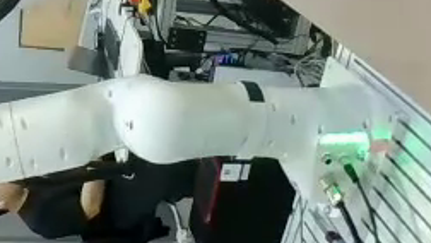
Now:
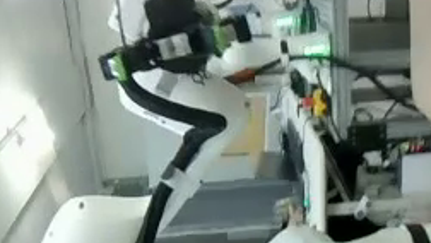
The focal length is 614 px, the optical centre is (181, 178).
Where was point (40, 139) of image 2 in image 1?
out of view
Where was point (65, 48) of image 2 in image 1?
out of view
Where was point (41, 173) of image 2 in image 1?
out of view
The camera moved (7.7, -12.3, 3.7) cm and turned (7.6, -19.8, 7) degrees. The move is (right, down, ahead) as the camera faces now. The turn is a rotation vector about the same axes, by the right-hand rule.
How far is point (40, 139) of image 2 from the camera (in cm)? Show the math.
Match in image 1: out of view, so can't triangulate
Depth by eye ≈ 477.3 cm
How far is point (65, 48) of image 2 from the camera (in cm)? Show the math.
Match in image 1: out of view, so can't triangulate
Depth by eye ≈ 571.7 cm
